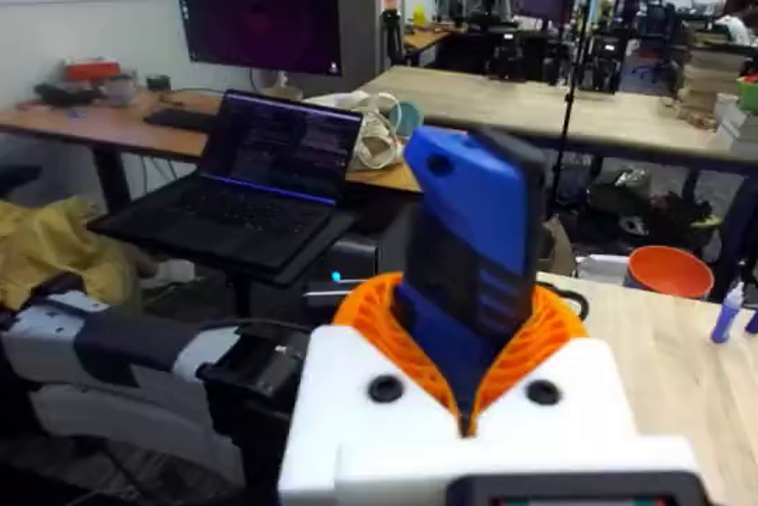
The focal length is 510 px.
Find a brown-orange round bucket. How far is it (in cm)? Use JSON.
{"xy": [666, 271], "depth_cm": 97.5}
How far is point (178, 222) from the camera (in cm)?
87.3
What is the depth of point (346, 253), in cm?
128.2
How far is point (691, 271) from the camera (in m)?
0.959
